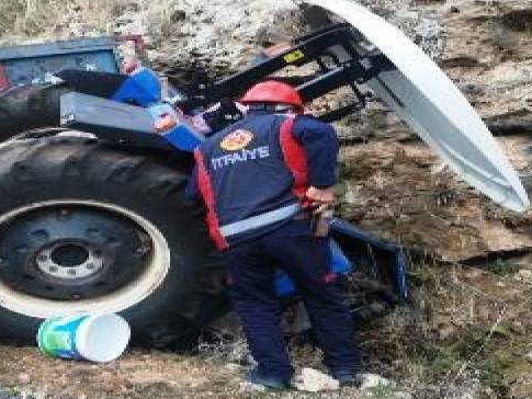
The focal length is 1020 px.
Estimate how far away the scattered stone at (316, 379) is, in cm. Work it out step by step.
Edge pixels: (293, 377), (339, 383)
Actual span ≈ 20.3 cm
Span in the image = √((339 − 293)² + (383 − 377)²) = 46 px
Depth = focal length × actual span ÷ span in the image = 1020 × 20.3 ÷ 46 = 450.1 cm
